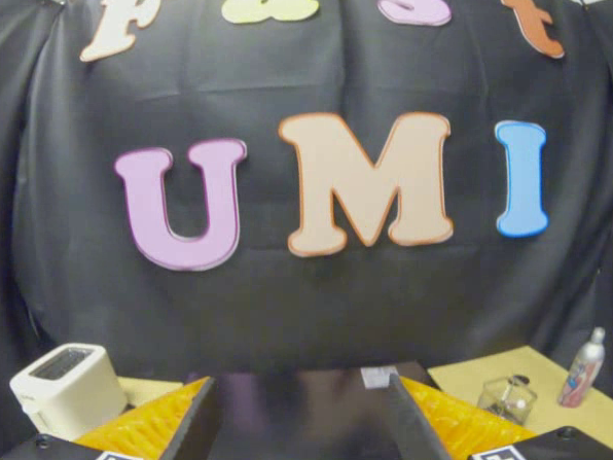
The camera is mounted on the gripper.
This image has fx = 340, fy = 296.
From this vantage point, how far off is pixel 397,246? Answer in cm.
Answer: About 68.2 centimetres.
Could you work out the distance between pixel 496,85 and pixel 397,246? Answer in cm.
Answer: About 51.4 centimetres.
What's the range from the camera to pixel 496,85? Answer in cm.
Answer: About 64.6 centimetres.
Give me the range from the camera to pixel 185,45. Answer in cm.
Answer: About 61.0 centimetres.
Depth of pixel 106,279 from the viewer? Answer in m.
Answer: About 0.660 metres.
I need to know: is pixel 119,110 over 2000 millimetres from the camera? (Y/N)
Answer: N.
